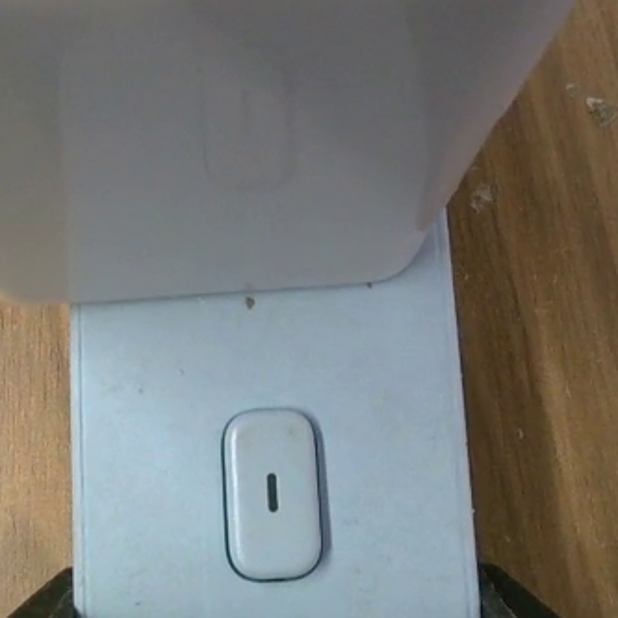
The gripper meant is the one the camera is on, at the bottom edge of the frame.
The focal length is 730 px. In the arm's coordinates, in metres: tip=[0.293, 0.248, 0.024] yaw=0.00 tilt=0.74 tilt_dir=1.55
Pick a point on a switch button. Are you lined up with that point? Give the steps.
Switch button: pixel (271, 476)
Spot straight below the gripper: (281, 608)
Error right in the image: about -0.002 m
Error up in the image: about 0.015 m
Image right, in the arm's axes = (cos(yaw), sin(yaw)) = (cos(0.00), sin(0.00)) = (1.000, 0.000)
Image up, in the arm's axes = (-sin(yaw), cos(yaw)) = (0.000, 1.000)
Move = error right * image right + error up * image up = -0.002 * (1.000, 0.000) + 0.015 * (0.000, 1.000) = (-0.002, 0.015) m
Target = tip + move = (0.293, 0.248) + (-0.002, 0.015) = (0.291, 0.263) m
Length of the move = sqrt((-0.002)^2 + 0.015^2) = 0.015 m
Lined up (within 0.02 m)? 0.015 < 0.02, so yes
